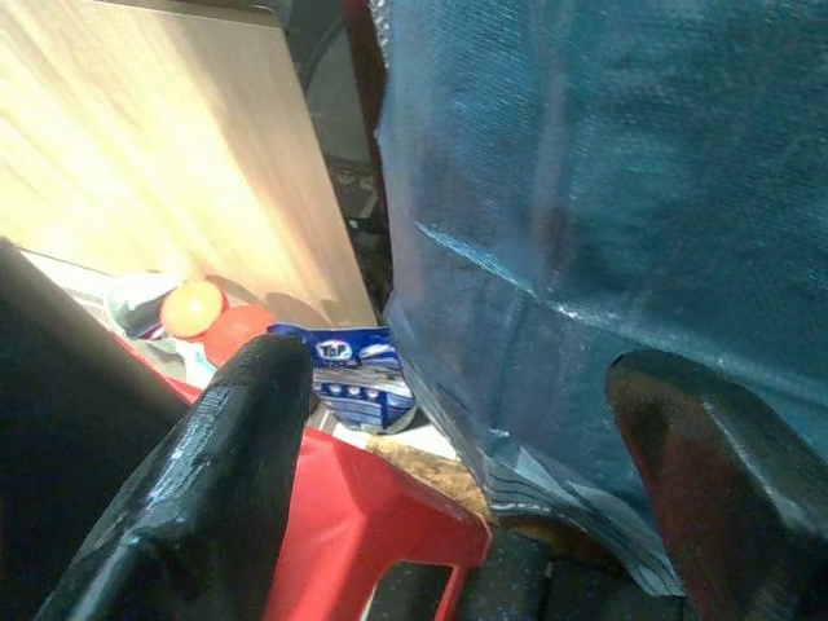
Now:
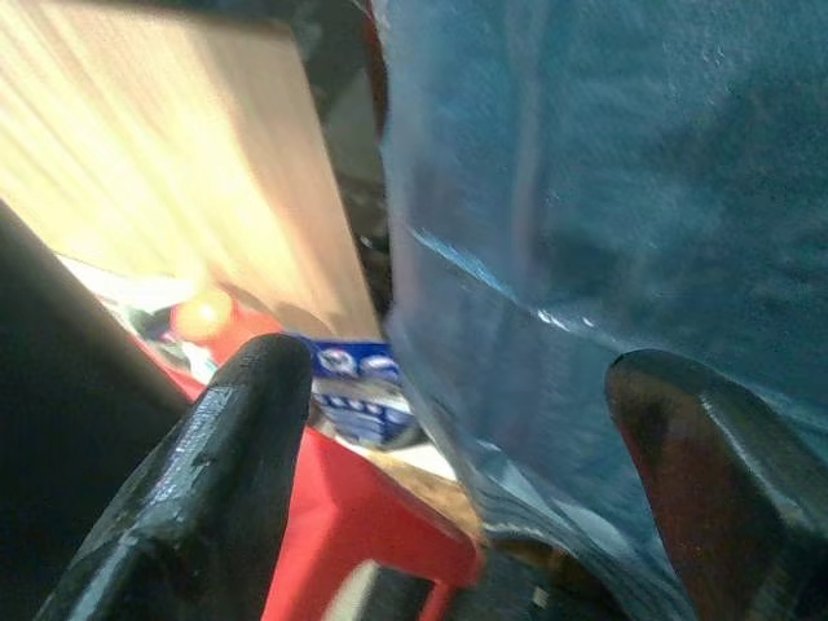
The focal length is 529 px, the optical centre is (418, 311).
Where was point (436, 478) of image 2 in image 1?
[439, 459]
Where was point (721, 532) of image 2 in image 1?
on the gripper
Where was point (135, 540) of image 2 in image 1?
on the gripper
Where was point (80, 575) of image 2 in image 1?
on the gripper
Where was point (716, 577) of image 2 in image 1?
on the gripper
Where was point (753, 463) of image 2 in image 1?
on the gripper
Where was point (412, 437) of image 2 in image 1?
[412, 420]
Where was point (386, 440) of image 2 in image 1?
[387, 424]
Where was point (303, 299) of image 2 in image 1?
[294, 288]
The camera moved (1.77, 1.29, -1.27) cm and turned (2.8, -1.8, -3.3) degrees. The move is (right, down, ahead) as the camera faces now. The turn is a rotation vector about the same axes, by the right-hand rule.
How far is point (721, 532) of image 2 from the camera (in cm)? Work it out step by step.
In image 1: it moves with the camera, so can't triangulate
Depth by eye ≈ 7.0 cm
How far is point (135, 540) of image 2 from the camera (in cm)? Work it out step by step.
In image 1: it moves with the camera, so can't triangulate
Depth by eye ≈ 5.6 cm
